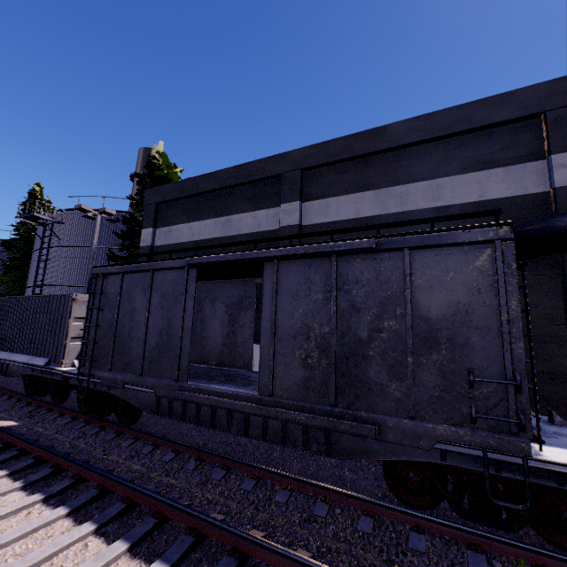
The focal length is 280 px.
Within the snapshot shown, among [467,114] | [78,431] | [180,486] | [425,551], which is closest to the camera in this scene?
[425,551]

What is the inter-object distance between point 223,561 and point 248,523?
109 cm

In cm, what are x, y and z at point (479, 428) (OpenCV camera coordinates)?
(296, 218, 427)

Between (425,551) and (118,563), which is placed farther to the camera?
(425,551)

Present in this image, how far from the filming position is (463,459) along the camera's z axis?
4426 millimetres

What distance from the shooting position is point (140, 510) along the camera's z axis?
484cm

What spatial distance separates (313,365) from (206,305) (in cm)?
634

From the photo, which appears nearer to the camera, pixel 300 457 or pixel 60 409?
pixel 300 457

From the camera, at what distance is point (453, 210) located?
952cm

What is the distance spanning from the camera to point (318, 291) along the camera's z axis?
5773 millimetres

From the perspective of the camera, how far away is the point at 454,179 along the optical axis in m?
9.66

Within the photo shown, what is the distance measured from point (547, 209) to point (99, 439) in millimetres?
14439

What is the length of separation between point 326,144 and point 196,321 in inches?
351

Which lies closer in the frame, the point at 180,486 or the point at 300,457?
the point at 180,486

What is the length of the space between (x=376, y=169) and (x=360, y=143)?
127 centimetres

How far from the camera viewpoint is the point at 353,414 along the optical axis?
16.7ft

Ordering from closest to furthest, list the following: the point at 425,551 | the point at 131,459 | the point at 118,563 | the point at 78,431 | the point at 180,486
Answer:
1. the point at 118,563
2. the point at 425,551
3. the point at 180,486
4. the point at 131,459
5. the point at 78,431

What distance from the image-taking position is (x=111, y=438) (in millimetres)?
7777

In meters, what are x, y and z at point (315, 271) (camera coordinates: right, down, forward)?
(0.67, -0.25, 5.87)

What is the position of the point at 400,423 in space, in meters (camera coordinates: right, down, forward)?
(1.95, 2.34, 4.72)

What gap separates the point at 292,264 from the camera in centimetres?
613

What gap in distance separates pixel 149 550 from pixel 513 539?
5530 mm

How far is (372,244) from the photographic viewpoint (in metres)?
5.26
